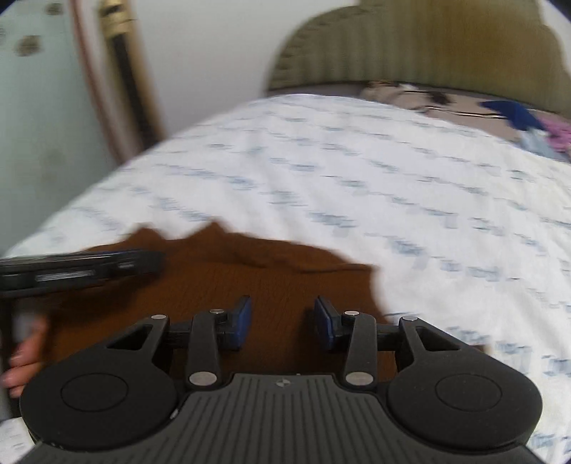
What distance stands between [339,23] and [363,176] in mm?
834

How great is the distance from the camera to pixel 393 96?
76.4 centimetres

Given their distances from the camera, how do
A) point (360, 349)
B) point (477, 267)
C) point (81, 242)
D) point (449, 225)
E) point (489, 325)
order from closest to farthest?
point (360, 349) → point (489, 325) → point (477, 267) → point (449, 225) → point (81, 242)

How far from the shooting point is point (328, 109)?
1.540ft

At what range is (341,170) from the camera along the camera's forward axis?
324mm

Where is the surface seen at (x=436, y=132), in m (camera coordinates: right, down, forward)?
(0.250, -0.177, 0.368)

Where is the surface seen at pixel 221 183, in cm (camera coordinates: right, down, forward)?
(-8.3, -7.1, 33.3)

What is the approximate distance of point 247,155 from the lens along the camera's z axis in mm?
374

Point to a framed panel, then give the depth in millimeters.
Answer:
[121, 71], 633 millimeters

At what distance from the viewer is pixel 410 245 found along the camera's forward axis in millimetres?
232

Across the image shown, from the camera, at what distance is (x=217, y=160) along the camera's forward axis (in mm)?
378

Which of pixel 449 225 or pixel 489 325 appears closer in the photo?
pixel 489 325

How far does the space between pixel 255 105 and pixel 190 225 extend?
0.44m

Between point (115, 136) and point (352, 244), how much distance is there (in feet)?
4.10

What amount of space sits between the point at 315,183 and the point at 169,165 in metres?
0.25

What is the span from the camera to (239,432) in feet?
0.13

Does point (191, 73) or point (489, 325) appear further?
point (191, 73)

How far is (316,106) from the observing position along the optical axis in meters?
0.48
